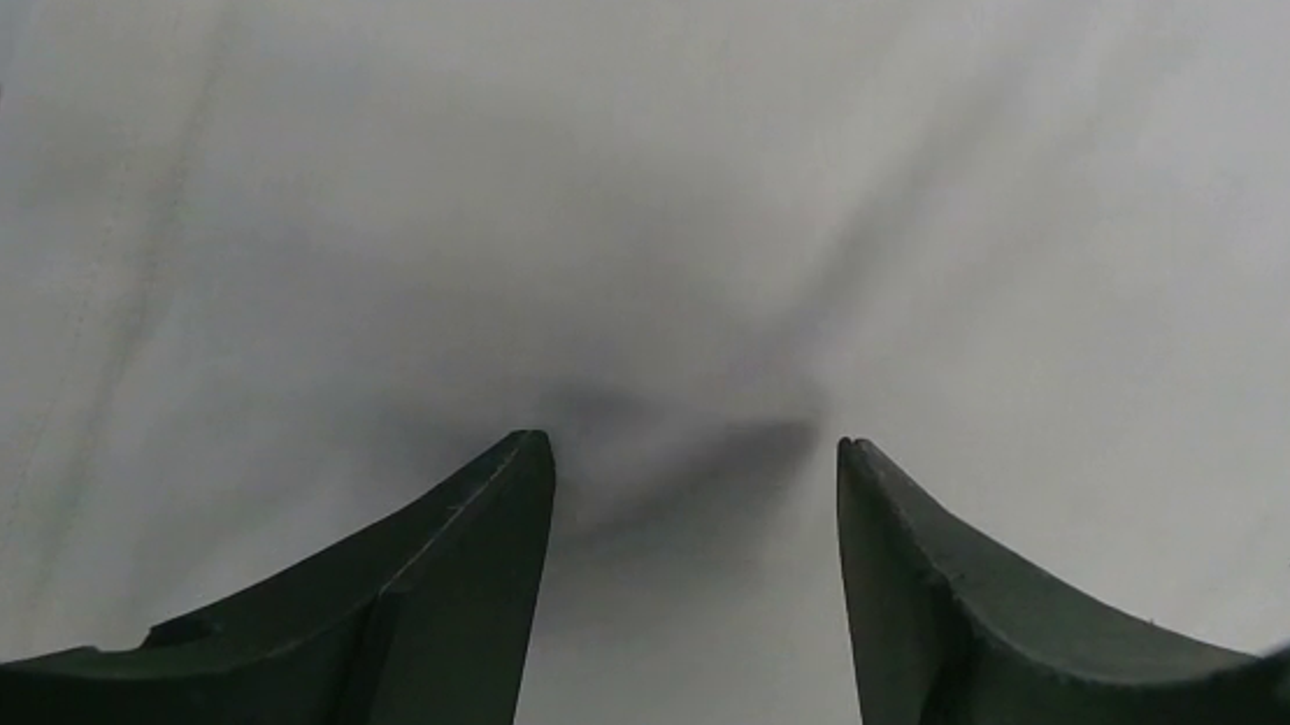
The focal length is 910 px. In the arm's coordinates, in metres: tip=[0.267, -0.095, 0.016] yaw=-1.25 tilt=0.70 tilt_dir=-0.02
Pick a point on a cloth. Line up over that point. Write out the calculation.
Cloth: pixel (707, 112)
Spot straight below the gripper: (676, 437)
Gap right in the image: about 0.005 m
Gap up in the image: about 0.055 m
Image right, in the arm's axes = (cos(yaw), sin(yaw)) = (cos(-1.25), sin(-1.25)) = (0.315, -0.949)
Image up, in the arm's axes = (-sin(yaw), cos(yaw)) = (0.949, 0.315)
Move = gap right * image right + gap up * image up = 0.005 * (0.315, -0.949) + 0.055 * (0.949, 0.315) = (0.054, 0.013) m
New position = tip + move = (0.267, -0.095) + (0.054, 0.013) = (0.321, -0.082) m
Length of the move = sqrt(0.054^2 + 0.013^2) = 0.056 m
Lined up before the move (within 0.02 m)? 0.056 >= 0.02, so no
